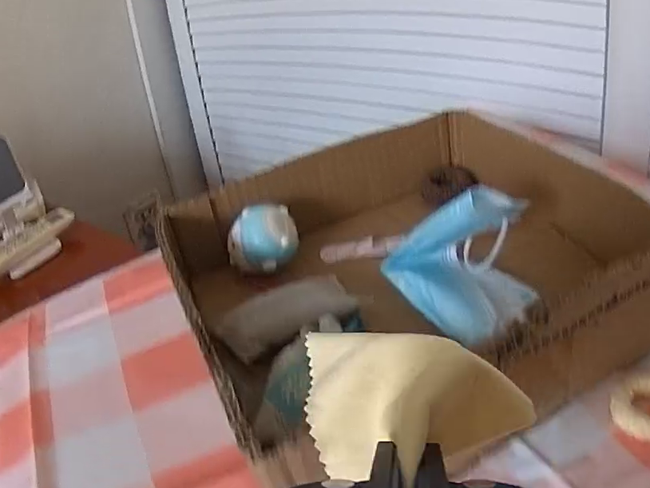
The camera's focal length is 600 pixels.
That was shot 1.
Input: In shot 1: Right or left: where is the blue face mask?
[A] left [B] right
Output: B
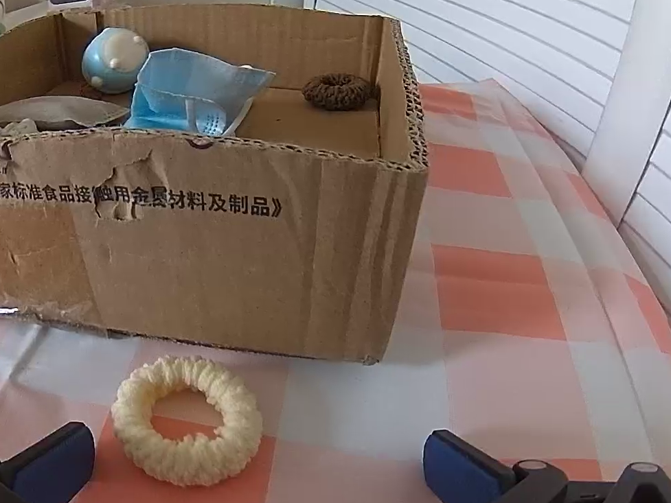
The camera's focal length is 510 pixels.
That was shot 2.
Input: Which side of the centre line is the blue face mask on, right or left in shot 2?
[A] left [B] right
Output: A
